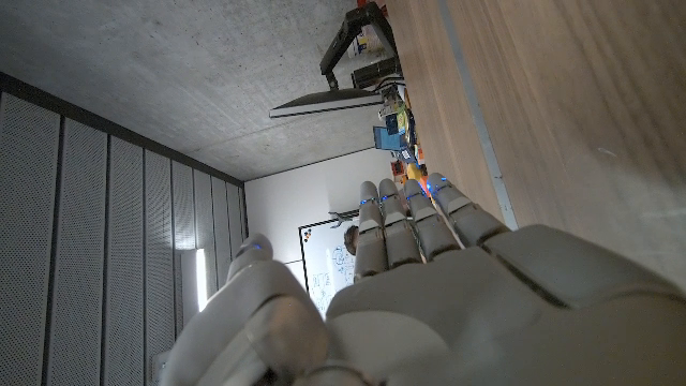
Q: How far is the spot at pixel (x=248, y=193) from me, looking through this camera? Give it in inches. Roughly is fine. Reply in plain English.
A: In camera coordinates, the spot at pixel (x=248, y=193) has a depth of 104 in.
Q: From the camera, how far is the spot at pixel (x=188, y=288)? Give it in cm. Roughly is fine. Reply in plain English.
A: From the lens, the spot at pixel (x=188, y=288) is about 173 cm away.
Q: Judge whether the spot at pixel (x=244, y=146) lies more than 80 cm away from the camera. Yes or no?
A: Yes
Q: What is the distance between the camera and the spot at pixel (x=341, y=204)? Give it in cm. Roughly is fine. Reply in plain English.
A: In this image, the depth of the spot at pixel (x=341, y=204) is roughly 241 cm.
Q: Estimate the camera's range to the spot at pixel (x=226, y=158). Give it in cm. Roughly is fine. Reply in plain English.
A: Looking through the camera, the spot at pixel (x=226, y=158) is about 210 cm away.
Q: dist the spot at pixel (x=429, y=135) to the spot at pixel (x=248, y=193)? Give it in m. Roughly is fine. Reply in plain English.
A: The spot at pixel (x=248, y=193) lies at a distance from the spot at pixel (x=429, y=135) of about 2.53 m.
